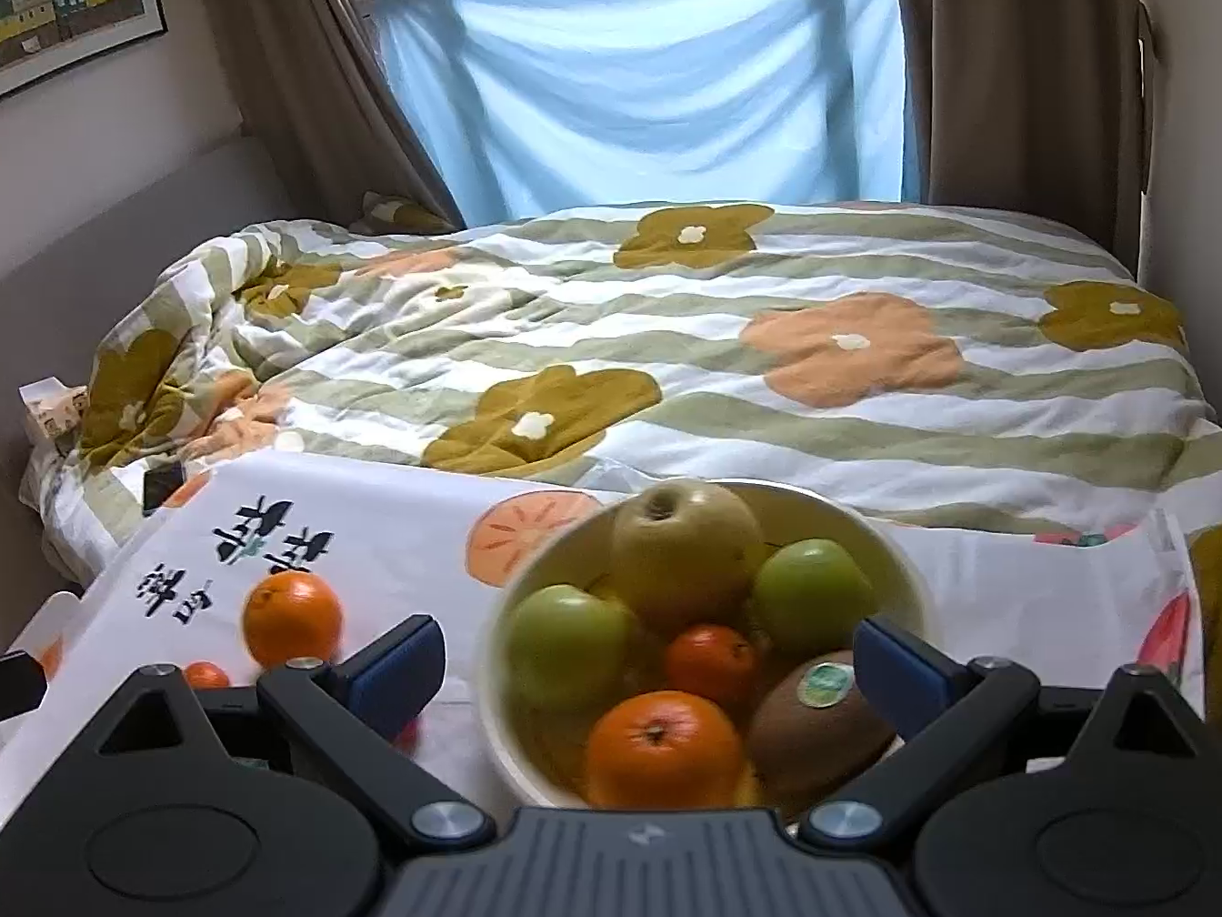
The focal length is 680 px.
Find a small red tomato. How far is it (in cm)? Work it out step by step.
Location: (707, 660)
Edge pixels: (668, 646), (754, 677)
Size in the image = sqrt((754 - 668)^2 + (677 - 646)^2) = 91 px
Real size: about 3.8 cm
Depth = focal length * real size / size in the image = 680 * 3.8 / 91 = 28.4 cm
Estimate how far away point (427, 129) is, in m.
1.634
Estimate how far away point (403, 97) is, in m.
1.583
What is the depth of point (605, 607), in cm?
28.0
